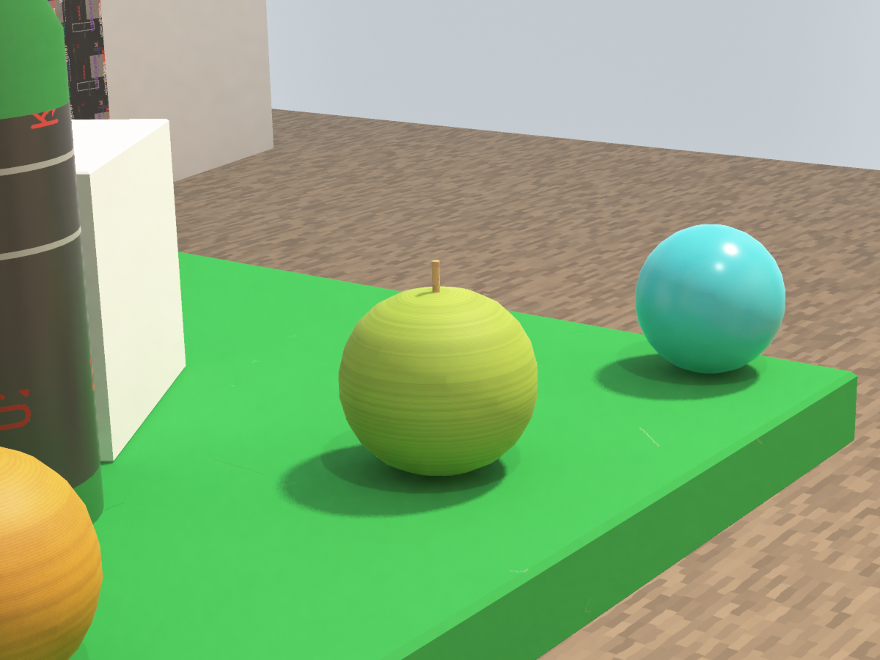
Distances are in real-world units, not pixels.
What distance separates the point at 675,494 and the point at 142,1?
4503mm

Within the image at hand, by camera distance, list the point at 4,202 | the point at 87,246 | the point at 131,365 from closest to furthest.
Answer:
the point at 4,202, the point at 87,246, the point at 131,365

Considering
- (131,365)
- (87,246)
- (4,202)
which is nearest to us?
(4,202)

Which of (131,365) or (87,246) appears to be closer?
(87,246)

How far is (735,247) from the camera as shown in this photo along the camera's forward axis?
0.612 meters

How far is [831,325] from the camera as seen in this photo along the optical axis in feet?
11.200

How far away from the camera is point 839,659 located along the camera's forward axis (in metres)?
2.032

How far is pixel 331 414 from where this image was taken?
1.970ft

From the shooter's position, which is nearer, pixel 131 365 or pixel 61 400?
pixel 61 400

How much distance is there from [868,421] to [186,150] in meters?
2.805

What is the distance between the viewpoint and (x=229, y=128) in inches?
209.53

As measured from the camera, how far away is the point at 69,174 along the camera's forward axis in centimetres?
48.2

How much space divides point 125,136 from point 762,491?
0.259 meters

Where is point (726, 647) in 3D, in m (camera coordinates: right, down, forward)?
(0.357, 0.396, 2.068)

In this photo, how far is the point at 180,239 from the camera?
4308mm

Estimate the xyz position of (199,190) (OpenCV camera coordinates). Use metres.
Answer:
(-0.713, -0.414, 4.925)

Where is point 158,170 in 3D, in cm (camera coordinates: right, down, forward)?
(-10.5, -5.9, 61.5)

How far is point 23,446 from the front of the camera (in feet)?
1.575

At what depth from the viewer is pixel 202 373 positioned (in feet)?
2.136

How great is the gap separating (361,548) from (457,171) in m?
4.669

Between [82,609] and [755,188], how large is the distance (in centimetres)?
451.7

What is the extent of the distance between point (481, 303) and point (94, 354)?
130 millimetres

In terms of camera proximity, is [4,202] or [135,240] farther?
[135,240]
